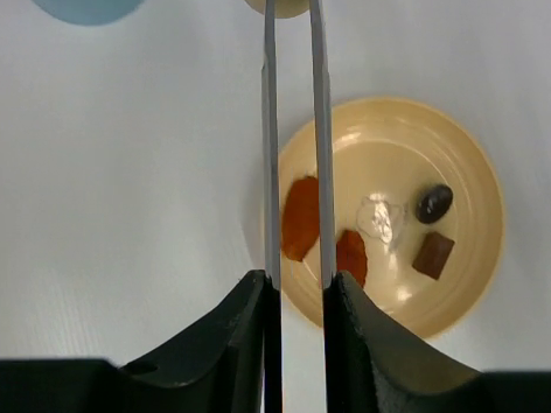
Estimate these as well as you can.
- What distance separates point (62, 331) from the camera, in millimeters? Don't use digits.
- Three hundred fifty-seven millimetres
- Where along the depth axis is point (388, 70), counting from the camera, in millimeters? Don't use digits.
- Three hundred eighty-seven millimetres
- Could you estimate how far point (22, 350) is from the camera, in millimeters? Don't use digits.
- Three hundred fifty-four millimetres
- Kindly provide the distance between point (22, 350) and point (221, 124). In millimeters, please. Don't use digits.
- Two hundred thirty-four millimetres
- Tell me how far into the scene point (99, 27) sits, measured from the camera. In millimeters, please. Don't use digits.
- Three hundred seventy-one millimetres
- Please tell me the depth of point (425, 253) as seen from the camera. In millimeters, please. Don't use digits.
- Three hundred sixty-two millimetres
